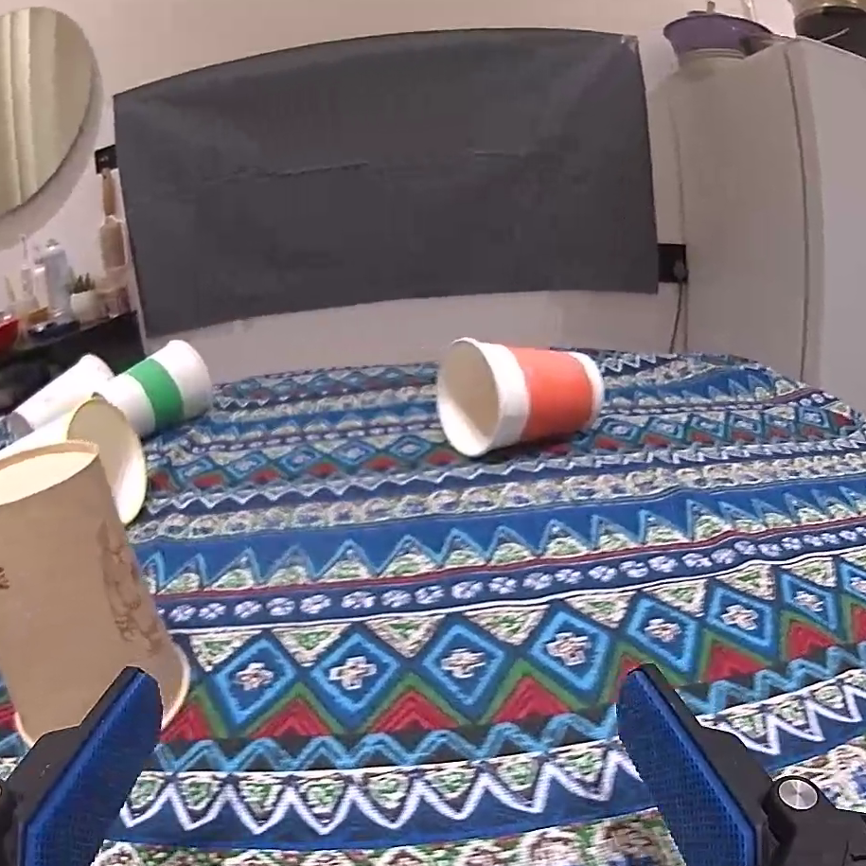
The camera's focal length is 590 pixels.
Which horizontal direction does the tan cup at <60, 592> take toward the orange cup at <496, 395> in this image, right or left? right
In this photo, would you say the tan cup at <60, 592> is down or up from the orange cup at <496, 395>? down
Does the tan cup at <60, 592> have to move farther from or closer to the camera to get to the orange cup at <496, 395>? farther
